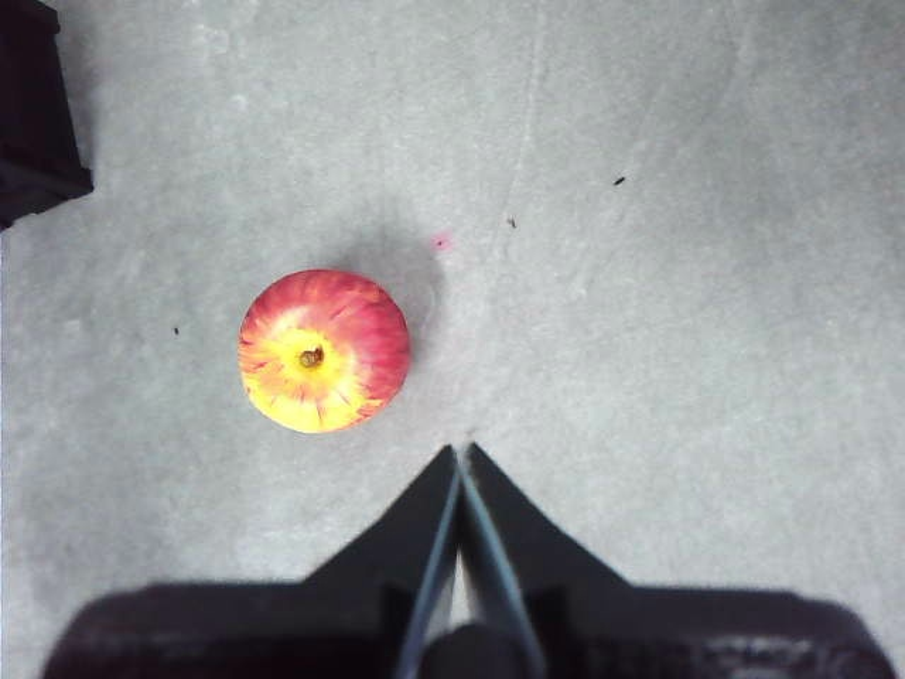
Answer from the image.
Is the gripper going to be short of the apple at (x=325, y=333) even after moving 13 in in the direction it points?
no
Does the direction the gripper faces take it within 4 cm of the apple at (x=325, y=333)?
no
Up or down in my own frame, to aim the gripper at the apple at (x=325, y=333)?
down
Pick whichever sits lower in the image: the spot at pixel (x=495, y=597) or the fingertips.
the spot at pixel (x=495, y=597)
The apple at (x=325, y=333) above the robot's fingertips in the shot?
yes
